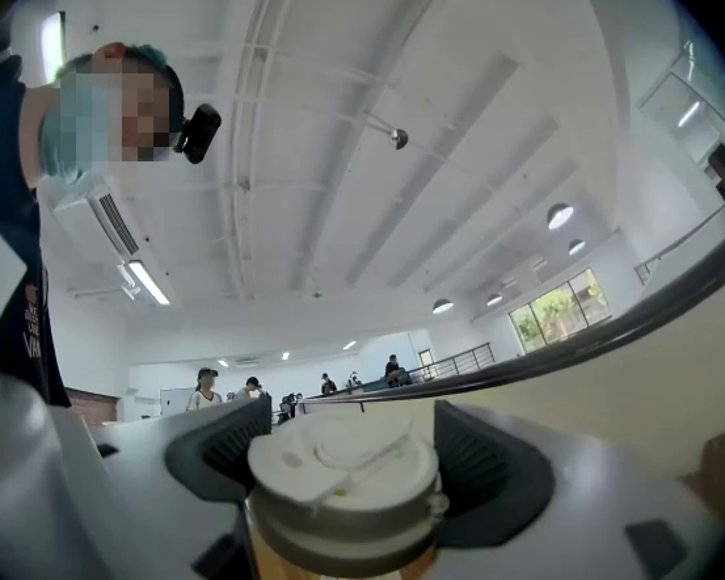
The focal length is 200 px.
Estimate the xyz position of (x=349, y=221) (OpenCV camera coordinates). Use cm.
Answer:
(-22.7, -124.2, 347.1)

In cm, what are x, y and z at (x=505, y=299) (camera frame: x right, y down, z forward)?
(437.4, 24.9, 537.4)

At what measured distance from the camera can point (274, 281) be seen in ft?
13.62

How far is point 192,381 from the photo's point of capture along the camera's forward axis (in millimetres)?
3872

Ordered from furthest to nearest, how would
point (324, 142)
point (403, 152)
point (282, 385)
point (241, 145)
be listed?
1. point (282, 385)
2. point (403, 152)
3. point (324, 142)
4. point (241, 145)

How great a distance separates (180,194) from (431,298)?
6.17 m

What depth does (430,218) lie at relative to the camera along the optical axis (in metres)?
3.83

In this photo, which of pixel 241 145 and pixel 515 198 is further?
pixel 515 198

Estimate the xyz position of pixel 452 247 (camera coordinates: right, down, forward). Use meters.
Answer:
(2.190, -1.044, 4.573)

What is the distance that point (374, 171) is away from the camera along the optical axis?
2.73 m

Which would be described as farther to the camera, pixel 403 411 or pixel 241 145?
pixel 241 145

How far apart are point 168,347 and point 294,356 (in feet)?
10.44

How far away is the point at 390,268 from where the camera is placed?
4985 millimetres

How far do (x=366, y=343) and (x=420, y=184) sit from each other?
4.41m

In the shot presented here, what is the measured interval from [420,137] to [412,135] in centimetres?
13.0

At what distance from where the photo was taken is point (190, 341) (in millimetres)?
3291

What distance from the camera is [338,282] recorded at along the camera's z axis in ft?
16.58

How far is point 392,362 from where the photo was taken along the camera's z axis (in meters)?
4.72

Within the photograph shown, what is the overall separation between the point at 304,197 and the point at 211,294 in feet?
9.55

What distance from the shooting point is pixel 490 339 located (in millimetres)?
5973

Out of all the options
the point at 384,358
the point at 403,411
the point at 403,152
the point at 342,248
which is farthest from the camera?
the point at 384,358

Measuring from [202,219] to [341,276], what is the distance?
3.25 metres

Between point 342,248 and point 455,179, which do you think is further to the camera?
point 342,248
